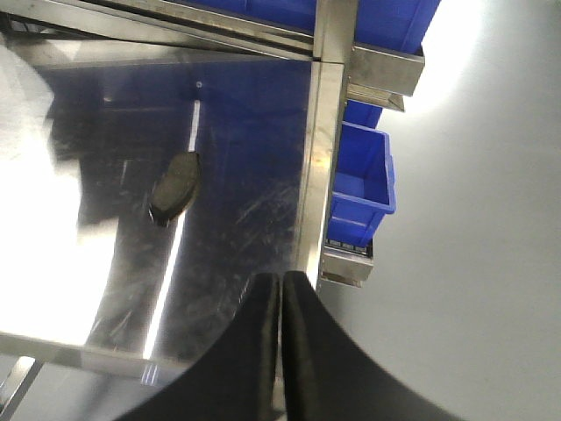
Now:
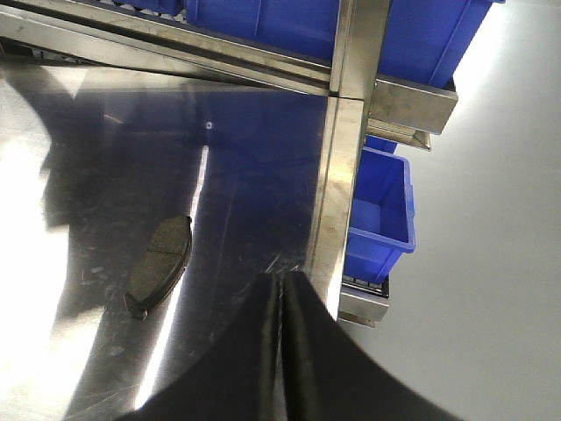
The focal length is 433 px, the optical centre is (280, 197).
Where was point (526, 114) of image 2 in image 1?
[499, 95]
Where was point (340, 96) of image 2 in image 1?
[322, 61]
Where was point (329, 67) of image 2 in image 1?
[311, 37]
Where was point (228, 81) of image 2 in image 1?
[221, 49]
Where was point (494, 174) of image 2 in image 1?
[470, 150]
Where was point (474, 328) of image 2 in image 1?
[452, 287]
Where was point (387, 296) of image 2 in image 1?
[371, 257]
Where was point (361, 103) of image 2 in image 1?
[341, 66]
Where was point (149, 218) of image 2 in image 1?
[163, 156]
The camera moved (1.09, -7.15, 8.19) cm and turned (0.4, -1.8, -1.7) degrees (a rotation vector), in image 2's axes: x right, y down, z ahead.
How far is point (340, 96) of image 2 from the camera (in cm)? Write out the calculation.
In image 1: (322, 61)
Lens distortion: small
Corrected for the turn = (322, 61) rotated by (-0.4, 1.8, 1.7) degrees = (340, 65)
Disparity in y = 65 - 96 = -31 px
Pixels from centre = 65 - 197 = -132 px
Depth = (focal length * move down - pixels from centre * move ahead) / disparity = (433 * (-7.15) - (-132) * 8.19) / (-31) = (-3095.95 - (-1081.08)) / (-31) = -2014.87 / (-31) = 65.0 cm
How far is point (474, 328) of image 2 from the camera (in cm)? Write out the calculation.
In image 1: (452, 287)
Lens distortion: small
Corrected for the turn = (452, 287) rotated by (-0.4, 1.8, 1.7) degrees = (465, 297)
Disparity in y = 297 - 328 = -31 px
Pixels from centre = 297 - 197 = 100 px
Depth = (focal length * move down - pixels from centre * move ahead) / disparity = (433 * (-7.15) - 100 * 8.19) / (-31) = (-3095.95 - 819) / (-31) = -3914.95 / (-31) = 126.3 cm
